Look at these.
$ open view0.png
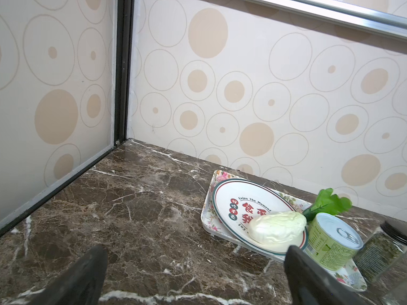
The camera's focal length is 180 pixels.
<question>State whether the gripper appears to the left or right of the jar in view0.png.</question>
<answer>left</answer>
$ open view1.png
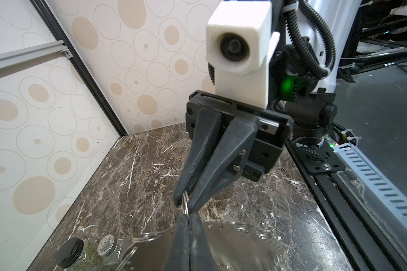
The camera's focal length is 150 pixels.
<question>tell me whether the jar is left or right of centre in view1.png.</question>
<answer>left</answer>
